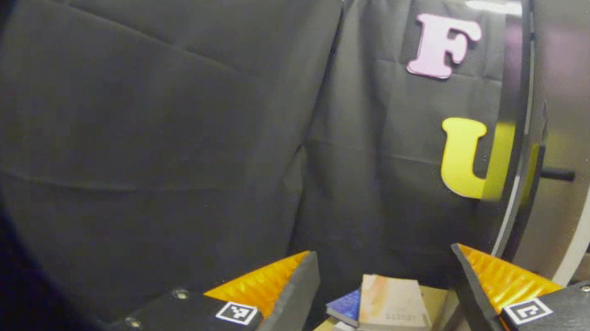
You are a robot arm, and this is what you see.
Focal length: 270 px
Query: How far is the spot at pixel (182, 192) from me, looking through this camera?
[A] 29.5 in [B] 45.2 in [C] 19.3 in
Result: [A] 29.5 in
Query: What's the depth to the spot at pixel (450, 21)?
[A] 63.4 in [B] 32.1 in [C] 125.3 in [D] 247.4 in
Result: [B] 32.1 in
Query: Tell me the distance from the viewpoint to the spot at pixel (327, 277).
[A] 70.3 in [B] 25.7 in [C] 42.5 in
Result: [C] 42.5 in
Query: What's the depth of the spot at pixel (425, 86) in this frame?
[A] 23.9 in [B] 50.8 in [C] 34.8 in
Result: [C] 34.8 in
